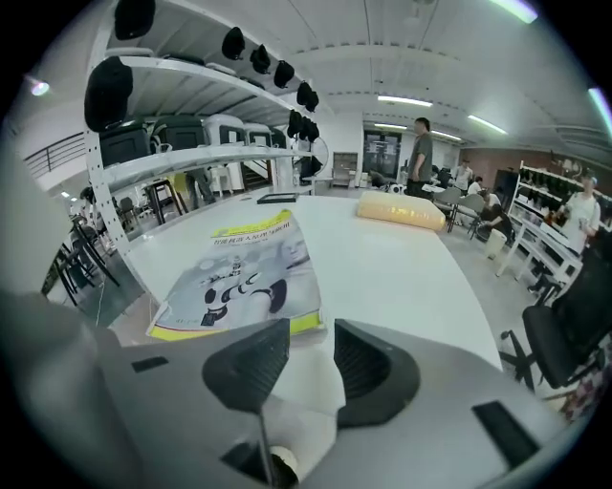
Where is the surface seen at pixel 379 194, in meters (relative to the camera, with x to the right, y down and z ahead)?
(0.220, -0.169, 0.408)

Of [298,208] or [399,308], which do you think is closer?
[399,308]

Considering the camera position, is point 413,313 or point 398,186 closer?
point 413,313

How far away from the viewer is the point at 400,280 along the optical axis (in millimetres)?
172

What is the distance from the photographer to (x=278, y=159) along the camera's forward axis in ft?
6.08

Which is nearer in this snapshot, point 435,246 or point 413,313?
point 413,313

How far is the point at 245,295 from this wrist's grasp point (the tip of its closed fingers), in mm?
82

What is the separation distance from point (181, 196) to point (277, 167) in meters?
1.60

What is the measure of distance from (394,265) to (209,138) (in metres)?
1.06

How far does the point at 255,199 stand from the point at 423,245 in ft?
2.04

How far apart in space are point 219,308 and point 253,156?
42.14 inches

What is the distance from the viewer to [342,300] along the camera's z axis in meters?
0.15

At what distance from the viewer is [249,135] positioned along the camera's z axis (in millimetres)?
874

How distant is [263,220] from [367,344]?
14.11 inches

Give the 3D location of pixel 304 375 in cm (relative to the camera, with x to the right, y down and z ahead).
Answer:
(-0.3, 10.2, 9.3)

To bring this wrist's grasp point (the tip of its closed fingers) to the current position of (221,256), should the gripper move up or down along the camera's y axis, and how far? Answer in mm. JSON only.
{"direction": "up", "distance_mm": 39}

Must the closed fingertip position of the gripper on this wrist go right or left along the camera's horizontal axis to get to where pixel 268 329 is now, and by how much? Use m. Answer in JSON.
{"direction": "left", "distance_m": 0.019}

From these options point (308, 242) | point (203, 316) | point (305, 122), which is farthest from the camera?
point (305, 122)

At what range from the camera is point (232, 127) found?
727 millimetres

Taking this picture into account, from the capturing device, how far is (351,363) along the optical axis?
3.08 inches

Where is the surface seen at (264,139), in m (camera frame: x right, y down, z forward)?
(-0.370, -0.914, 1.016)

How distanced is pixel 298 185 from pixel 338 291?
1.61 m

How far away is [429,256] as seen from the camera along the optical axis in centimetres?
20.9

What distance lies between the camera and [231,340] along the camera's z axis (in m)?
0.07

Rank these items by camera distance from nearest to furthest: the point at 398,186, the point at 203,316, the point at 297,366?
the point at 297,366 → the point at 203,316 → the point at 398,186

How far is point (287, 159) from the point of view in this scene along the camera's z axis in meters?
1.90

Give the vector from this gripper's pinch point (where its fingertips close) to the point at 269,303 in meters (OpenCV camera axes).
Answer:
(-0.035, 0.005, 0.038)
